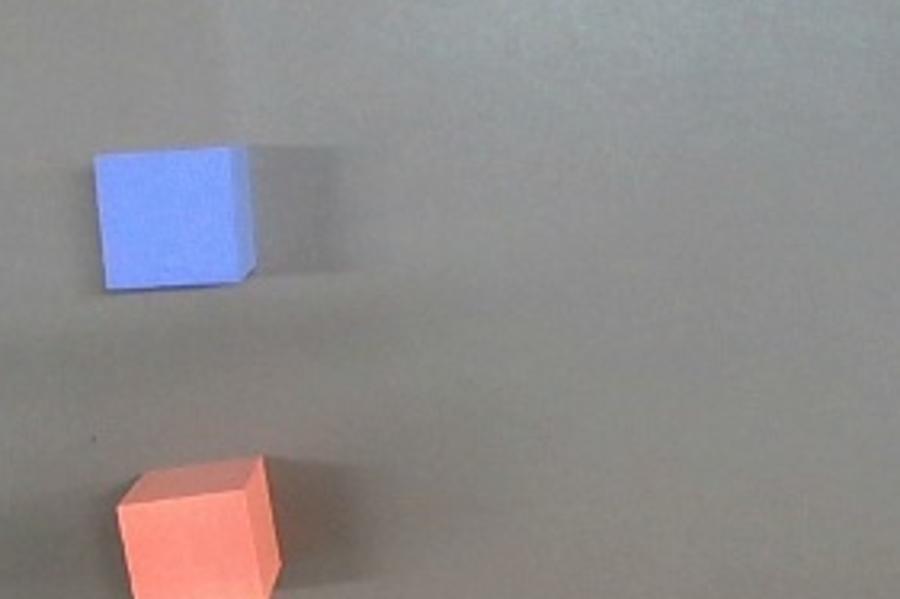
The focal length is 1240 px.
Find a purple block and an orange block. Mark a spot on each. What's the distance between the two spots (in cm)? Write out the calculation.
Purple block: pixel (171, 216), depth ≈ 55.0 cm
Orange block: pixel (196, 542), depth ≈ 57.9 cm
Difference in the image plane ≈ 14.9 cm
Depth difference = 57.9 - 55.0 = 2.9 cm
Distance = √(difference in the image plane² + depth difference²) = √(14.9² + 2.9²) = 15.2 cm
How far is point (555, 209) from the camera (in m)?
0.603
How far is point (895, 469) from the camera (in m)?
0.626
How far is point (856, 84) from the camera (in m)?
0.586
